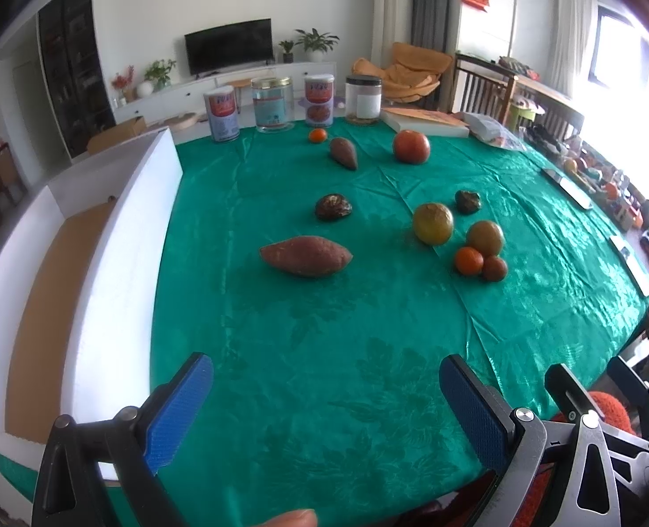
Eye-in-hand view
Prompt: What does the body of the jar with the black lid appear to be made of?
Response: The body of the jar appears to be made of clear glass or plastic.

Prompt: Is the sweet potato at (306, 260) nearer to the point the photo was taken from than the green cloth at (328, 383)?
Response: No.

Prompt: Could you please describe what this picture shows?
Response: The picture shows a green-covered table holding assorted fruits, vegetables, cans and jars beside an open white box, with black gripper jaws in the foreground and a living room with a television behind.

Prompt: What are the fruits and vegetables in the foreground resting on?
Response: They are resting on a table covered with a green cloth.

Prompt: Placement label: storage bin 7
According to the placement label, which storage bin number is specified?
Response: Storage bin 7

